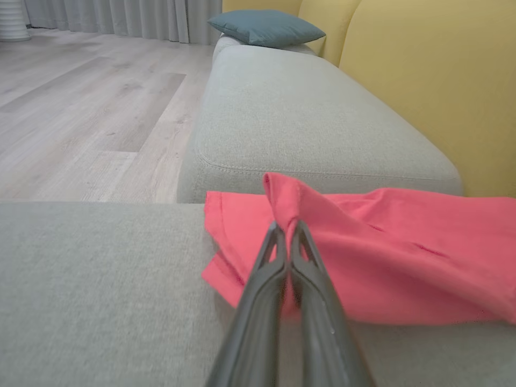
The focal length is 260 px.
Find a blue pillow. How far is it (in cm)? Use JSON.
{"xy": [264, 27], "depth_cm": 129.6}
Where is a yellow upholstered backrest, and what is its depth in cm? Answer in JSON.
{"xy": [500, 73], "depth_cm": 50.6}
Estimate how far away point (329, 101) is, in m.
0.65
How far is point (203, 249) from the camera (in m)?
0.23
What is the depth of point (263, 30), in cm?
127.9
